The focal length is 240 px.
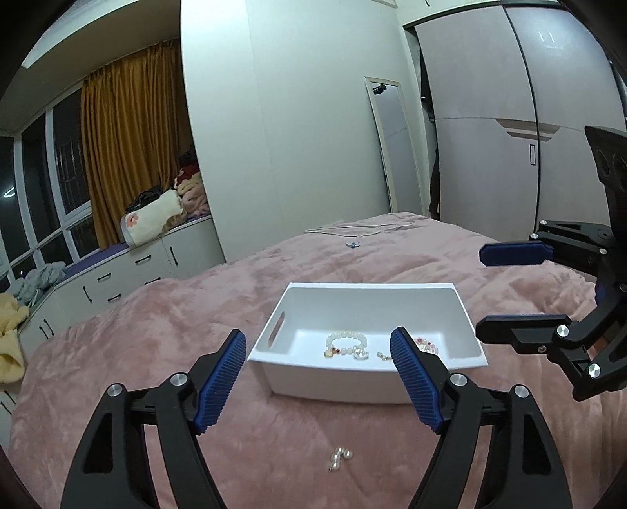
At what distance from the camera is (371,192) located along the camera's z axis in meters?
1.624

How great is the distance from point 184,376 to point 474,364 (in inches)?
10.87

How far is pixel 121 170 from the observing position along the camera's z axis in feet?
4.435

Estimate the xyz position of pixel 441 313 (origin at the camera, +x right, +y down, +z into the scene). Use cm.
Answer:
(21.8, 7.6, 37.6)

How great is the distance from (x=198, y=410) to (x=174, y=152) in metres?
2.054

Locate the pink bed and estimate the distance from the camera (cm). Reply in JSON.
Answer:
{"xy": [157, 313], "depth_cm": 48.2}

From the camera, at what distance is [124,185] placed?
55.73 inches

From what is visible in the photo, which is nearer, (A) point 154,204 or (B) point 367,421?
(B) point 367,421

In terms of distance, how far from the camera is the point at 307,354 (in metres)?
0.402

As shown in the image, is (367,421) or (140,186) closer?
(367,421)

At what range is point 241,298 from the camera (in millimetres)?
558

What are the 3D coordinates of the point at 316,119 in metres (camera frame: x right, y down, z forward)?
(0.004, -0.904, 1.241)

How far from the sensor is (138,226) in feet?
3.876

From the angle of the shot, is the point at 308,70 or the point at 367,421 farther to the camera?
the point at 308,70

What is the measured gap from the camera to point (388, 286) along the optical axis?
0.384m

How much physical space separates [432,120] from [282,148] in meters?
1.399

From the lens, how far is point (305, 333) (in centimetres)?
44.8

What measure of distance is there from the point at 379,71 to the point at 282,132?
39.76 inches

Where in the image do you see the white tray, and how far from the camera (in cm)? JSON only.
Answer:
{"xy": [274, 376], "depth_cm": 29.5}
